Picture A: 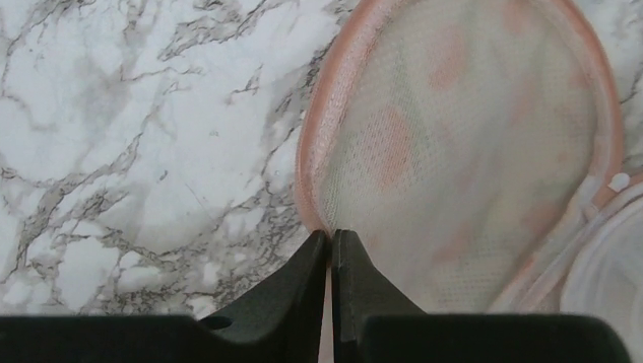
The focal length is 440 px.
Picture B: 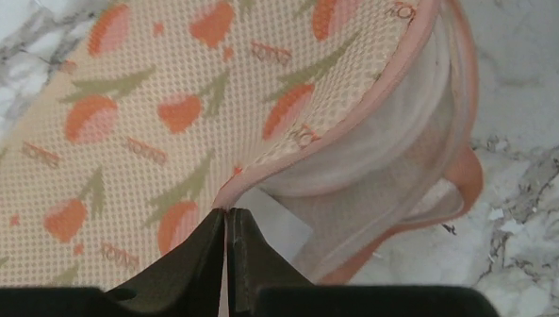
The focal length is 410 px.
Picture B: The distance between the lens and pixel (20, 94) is 9.1 inches.
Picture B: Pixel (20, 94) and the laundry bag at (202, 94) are 4.9 inches apart.
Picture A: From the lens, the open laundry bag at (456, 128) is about 7.2 inches away.
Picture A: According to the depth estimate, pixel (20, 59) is 13.1 inches from the camera.
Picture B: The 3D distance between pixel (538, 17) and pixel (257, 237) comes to 8.7 inches.
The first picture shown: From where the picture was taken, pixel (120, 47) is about 12.2 inches away.
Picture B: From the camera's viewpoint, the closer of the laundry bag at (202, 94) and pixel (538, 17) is the laundry bag at (202, 94).
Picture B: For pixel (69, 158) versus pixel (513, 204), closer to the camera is pixel (69, 158).
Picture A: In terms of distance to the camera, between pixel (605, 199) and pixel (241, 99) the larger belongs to pixel (241, 99).
